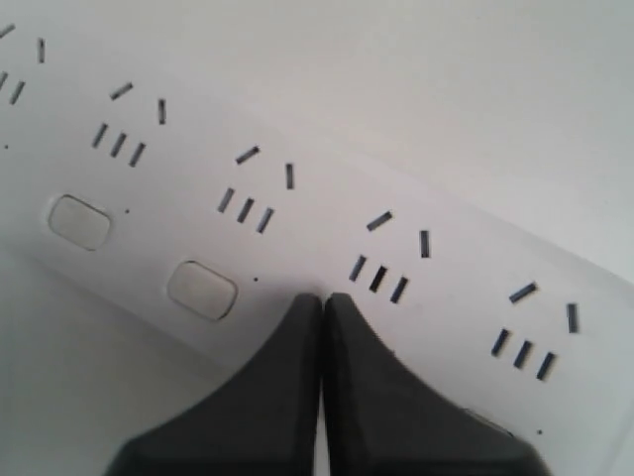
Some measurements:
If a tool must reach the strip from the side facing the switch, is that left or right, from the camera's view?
left
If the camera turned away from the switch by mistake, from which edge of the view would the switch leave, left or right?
left
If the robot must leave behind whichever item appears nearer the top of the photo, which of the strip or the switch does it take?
the switch
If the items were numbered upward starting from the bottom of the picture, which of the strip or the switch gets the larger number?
the strip
